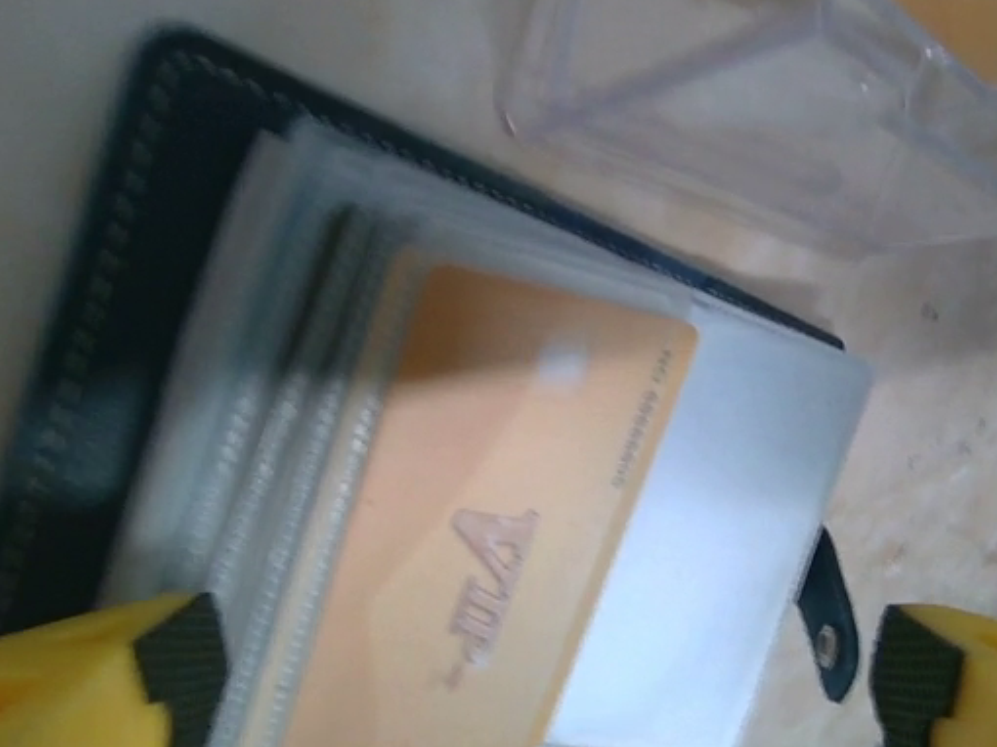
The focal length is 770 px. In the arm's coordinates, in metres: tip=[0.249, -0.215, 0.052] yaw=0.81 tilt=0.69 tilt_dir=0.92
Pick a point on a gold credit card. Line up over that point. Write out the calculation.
Gold credit card: pixel (530, 394)
Spot straight below the gripper: (435, 537)
Gap right in the picture ≈ 0.017 m
Gap up in the picture ≈ 0.018 m
Picture right, in the arm's axes = (cos(yaw), sin(yaw)) = (cos(0.81), sin(0.81)) = (0.689, 0.724)
Picture up, in the arm's axes = (-sin(yaw), cos(yaw)) = (-0.724, 0.689)
Move = gap right × picture right + gap up × picture up = 0.017 × (0.689, 0.724) + 0.018 × (-0.724, 0.689) = (-0.001, 0.025) m
New position = tip + move = (0.249, -0.215) + (-0.001, 0.025) = (0.248, -0.190) m
Distance to move = √((-0.001)² + 0.025²) = 0.025 m
Lined up already (within 0.02 m)? 0.025 ≥ 0.02, so no
